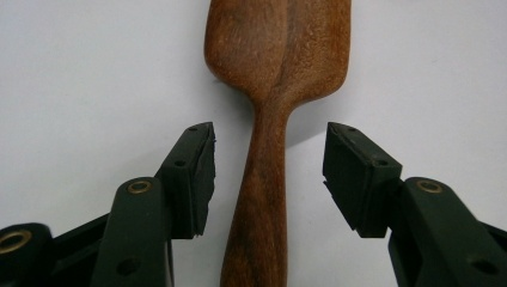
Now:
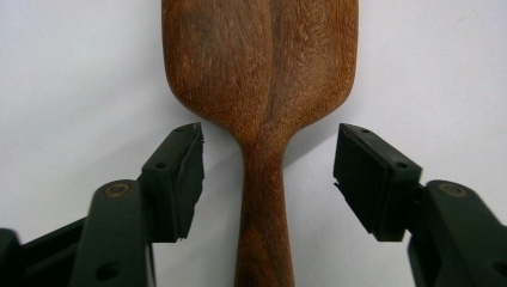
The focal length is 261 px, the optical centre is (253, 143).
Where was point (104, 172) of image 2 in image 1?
[133, 128]
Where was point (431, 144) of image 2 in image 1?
[414, 147]
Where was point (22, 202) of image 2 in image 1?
[59, 141]
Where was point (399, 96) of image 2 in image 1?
[386, 106]
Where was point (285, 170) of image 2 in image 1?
[286, 149]
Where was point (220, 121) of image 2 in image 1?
[240, 83]
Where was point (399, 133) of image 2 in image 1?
[386, 134]
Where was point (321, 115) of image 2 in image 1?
[319, 92]
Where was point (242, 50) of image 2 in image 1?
[264, 35]
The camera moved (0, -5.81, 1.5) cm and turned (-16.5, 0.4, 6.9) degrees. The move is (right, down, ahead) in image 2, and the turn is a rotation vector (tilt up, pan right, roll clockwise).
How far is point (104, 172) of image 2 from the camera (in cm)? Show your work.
In image 1: (133, 128)
Lens distortion: small
With the camera's turn undone = (133, 128) rotated by (16.5, -0.4, -6.9) degrees = (119, 65)
Disparity in y = 65 − 172 = -107 px
Pixels from centre = 65 − 143 = -78 px
Depth = (focal length × move down − pixels from centre × move ahead) ÷ disparity = (261 × (-5.81) − (-78) × 1.5) ÷ (-107) = (-1516.41 − (-117)) ÷ (-107) = -1399.41 ÷ (-107) = 13.1 cm
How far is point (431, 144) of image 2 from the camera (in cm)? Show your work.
In image 1: (414, 147)
Lens distortion: small
With the camera's turn undone = (414, 147) rotated by (16.5, -0.4, -6.9) degrees = (414, 50)
Disparity in y = 50 − 144 = -94 px
Pixels from centre = 50 − 143 = -93 px
Depth = (focal length × move down − pixels from centre × move ahead) ÷ disparity = (261 × (-5.81) − (-93) × 1.5) ÷ (-94) = (-1516.41 − (-139.5)) ÷ (-94) = -1376.91 ÷ (-94) = 14.6 cm
